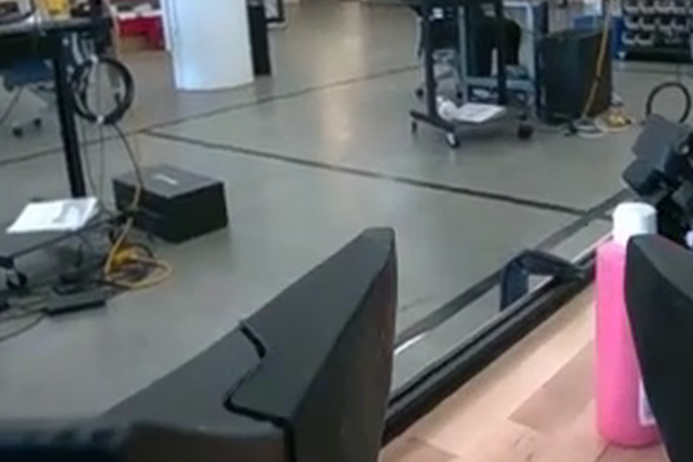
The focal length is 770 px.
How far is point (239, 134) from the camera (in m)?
4.324
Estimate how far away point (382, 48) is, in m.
5.972
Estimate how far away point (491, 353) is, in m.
0.599
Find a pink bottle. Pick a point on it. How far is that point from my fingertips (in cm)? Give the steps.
Where the fingertips would meet: at (514, 263), depth ~ 11.0 cm
Pink bottle: at (622, 415), depth ~ 47.5 cm
Forward = object depth - fingertip depth = 47.5 - 11.0 = 36.5 cm
Right of the fingertips ~ 10.1 cm
Down from the fingertips ~ 15.8 cm
Straight-line distance = sqrt(forward**2 + right**2 + down**2) = sqrt(36.5**2 + 10.1**2 + 15.8**2) = 41.0 cm
